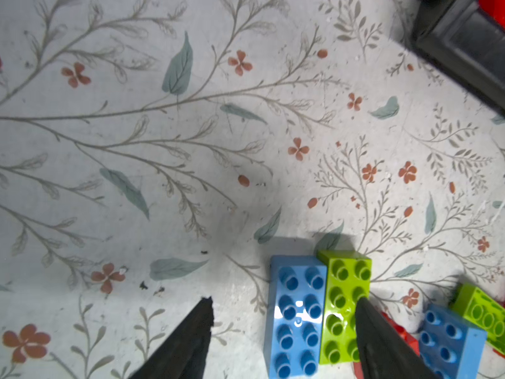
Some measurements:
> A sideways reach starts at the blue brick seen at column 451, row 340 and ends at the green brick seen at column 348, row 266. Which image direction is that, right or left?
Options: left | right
left
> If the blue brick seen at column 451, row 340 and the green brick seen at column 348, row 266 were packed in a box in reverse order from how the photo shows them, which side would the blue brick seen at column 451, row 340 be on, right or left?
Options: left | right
left
